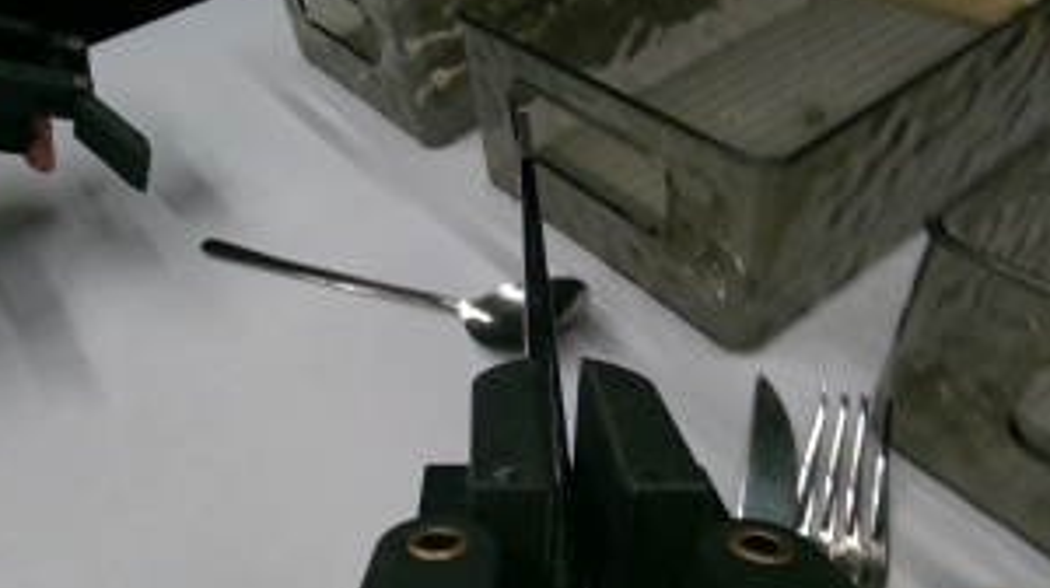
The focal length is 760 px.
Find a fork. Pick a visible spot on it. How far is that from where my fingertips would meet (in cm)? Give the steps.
Where the fingertips would meet: pixel (539, 408), depth ≈ 11.2 cm
Fork: pixel (841, 470), depth ≈ 21.9 cm
Forward = object depth − fingertip depth = 21.9 − 11.2 = 10.7 cm
Right of the fingertips ≈ 9.6 cm
Down from the fingertips ≈ 2.4 cm
Total distance = √(forward² + right² + down²) = √(10.7² + 9.6² + 2.4²) = 14.6 cm
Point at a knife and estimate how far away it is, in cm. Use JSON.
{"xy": [764, 495], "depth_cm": 21.6}
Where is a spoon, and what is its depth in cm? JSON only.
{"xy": [491, 316], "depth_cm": 26.8}
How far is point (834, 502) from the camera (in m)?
0.213
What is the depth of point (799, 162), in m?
0.200
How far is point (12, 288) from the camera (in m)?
0.347
